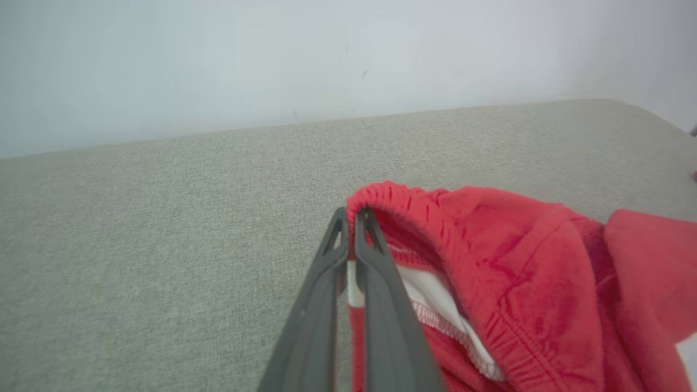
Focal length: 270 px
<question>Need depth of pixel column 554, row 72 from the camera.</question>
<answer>19.3 inches</answer>
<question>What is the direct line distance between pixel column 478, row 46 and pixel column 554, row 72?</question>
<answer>7.7 inches</answer>
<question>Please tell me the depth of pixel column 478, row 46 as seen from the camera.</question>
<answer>16.7 inches</answer>
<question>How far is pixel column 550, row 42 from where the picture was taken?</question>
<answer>17.5 inches</answer>
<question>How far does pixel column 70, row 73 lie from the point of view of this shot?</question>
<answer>12.5 inches</answer>
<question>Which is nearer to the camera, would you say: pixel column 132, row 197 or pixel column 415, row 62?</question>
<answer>pixel column 132, row 197</answer>
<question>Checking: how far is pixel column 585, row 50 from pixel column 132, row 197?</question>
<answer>28.8 inches</answer>
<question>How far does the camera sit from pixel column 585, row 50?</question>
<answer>18.5 inches</answer>
